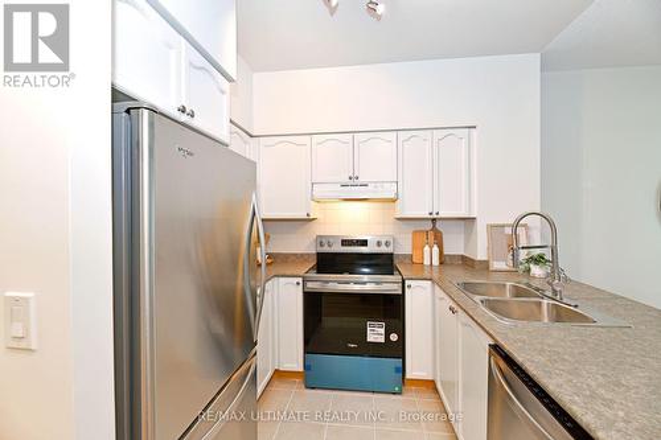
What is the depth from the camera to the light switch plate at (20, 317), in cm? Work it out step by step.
Edges: (19, 291), (21, 350)
True size across the view ≈ 13.4 cm
Size in pixels = √((21 − 19)² + (350 − 291)²) = 59 px
Focal length ≈ 290 px
Depth = focal length × true size / size in pixels = 290 × 13.4 / 59 = 65.9 cm
